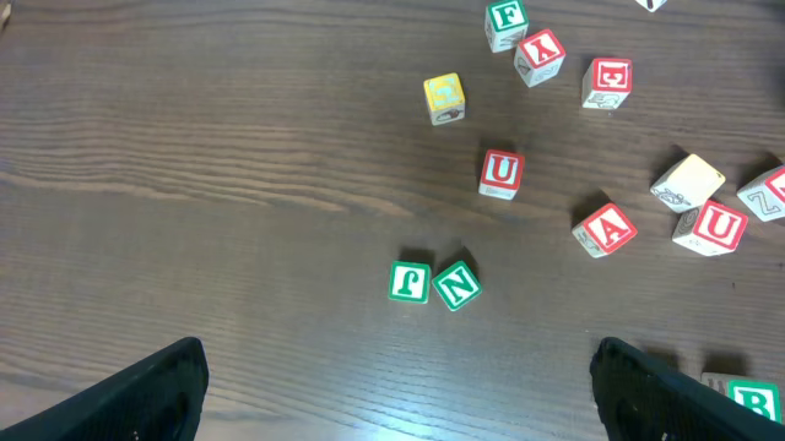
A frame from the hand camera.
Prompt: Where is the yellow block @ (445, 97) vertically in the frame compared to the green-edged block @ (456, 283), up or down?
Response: up

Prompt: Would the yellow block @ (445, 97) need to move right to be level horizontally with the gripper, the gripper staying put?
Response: no

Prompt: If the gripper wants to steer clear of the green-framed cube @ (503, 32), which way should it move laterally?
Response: left

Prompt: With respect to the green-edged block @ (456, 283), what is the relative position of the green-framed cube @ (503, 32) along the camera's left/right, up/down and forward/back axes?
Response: 0.048 m right, 0.215 m up, 0.041 m forward

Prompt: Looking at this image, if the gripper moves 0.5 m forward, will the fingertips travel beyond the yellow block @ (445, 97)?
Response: yes

